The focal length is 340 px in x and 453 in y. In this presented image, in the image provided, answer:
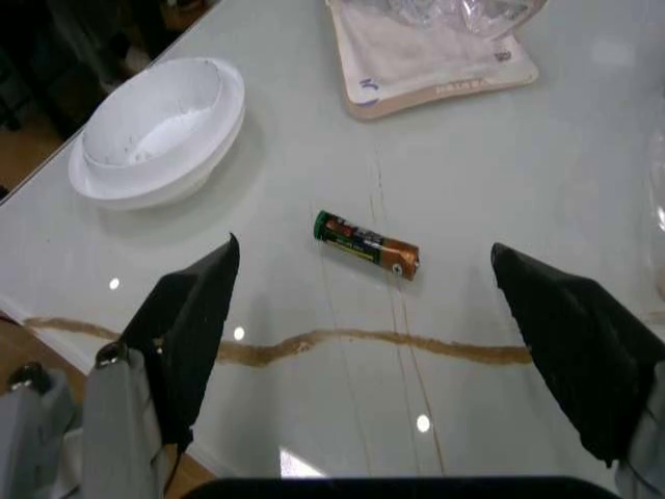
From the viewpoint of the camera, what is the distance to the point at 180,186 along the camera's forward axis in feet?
0.501

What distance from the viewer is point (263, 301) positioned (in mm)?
132

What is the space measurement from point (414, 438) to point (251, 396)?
0.177ft

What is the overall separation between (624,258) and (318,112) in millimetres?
146

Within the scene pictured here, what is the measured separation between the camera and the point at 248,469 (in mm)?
104

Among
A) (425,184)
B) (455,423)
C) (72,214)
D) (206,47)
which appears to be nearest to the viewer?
(455,423)

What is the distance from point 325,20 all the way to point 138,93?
134mm

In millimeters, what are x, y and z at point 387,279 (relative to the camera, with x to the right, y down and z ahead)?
(22, 9, 129)

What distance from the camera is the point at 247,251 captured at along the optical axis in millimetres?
146

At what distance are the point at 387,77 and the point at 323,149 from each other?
2.13 inches

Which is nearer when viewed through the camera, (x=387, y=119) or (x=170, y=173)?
(x=170, y=173)

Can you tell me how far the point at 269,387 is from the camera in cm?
11.4

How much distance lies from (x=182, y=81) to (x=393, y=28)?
0.137 m

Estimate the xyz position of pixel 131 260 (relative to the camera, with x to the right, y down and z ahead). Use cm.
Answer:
(-9.1, 0.5, 15.2)

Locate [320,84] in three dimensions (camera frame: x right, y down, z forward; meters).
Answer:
(-0.006, -0.074, 0.204)

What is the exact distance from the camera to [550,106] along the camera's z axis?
165mm

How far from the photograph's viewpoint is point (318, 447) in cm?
10.3

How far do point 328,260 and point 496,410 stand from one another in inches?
2.79

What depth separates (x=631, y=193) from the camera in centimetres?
13.2

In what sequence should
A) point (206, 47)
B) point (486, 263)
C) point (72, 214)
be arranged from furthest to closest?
1. point (206, 47)
2. point (72, 214)
3. point (486, 263)

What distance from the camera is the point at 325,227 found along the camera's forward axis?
13.5 cm

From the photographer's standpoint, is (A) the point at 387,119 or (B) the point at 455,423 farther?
(A) the point at 387,119

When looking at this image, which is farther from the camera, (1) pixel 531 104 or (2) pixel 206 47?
(2) pixel 206 47
